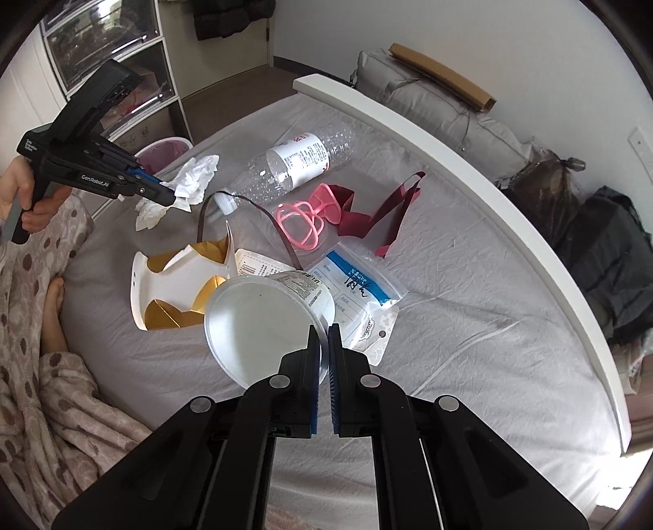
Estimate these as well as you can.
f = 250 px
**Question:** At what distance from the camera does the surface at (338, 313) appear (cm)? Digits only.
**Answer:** 26

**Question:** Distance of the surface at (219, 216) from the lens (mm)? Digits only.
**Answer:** 304

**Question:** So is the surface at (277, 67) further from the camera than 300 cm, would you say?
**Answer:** No.

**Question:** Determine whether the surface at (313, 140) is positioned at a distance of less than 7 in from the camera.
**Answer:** No.

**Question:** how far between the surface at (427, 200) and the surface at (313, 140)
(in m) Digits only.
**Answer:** 0.18

